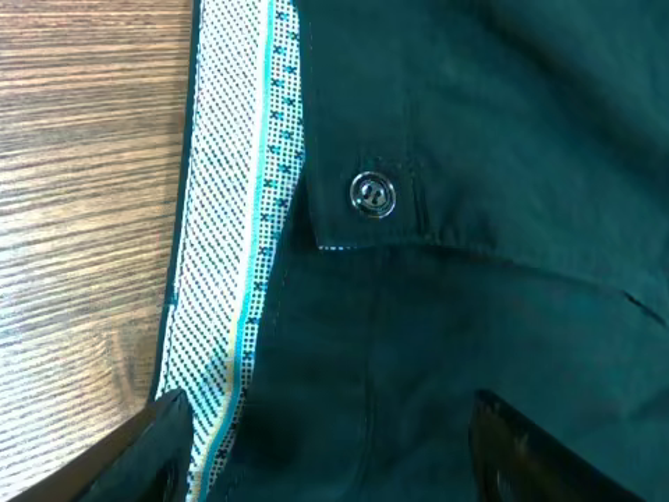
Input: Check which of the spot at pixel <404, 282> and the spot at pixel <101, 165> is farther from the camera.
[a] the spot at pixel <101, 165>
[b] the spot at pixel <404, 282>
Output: b
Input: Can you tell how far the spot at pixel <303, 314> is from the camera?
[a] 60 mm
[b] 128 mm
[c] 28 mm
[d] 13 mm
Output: b
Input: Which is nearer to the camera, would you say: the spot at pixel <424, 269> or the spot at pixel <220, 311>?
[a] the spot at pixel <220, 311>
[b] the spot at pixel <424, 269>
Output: a
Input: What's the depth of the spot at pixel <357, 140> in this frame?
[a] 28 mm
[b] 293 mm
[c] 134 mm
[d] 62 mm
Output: c
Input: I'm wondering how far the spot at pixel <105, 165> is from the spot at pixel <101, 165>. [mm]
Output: 1 mm
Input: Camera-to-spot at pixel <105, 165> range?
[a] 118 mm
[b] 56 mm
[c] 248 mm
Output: a
